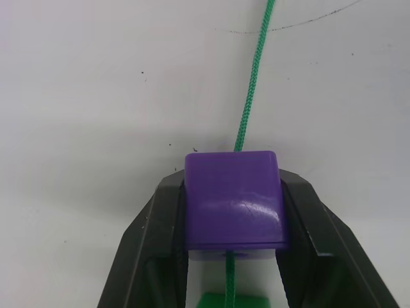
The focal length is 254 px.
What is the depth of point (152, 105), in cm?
11.6
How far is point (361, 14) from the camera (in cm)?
10.8
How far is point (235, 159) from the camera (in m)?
0.08
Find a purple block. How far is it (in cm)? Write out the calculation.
Location: (234, 197)
Endpoints: (233, 152), (236, 250)
Size in the image = sqrt((236 - 233)^2 + (250 - 152)^2) = 98 px
True size: about 2.8 cm
Distance = focal length * true size / size in the image = 254 * 2.8 / 98 = 7.3 cm
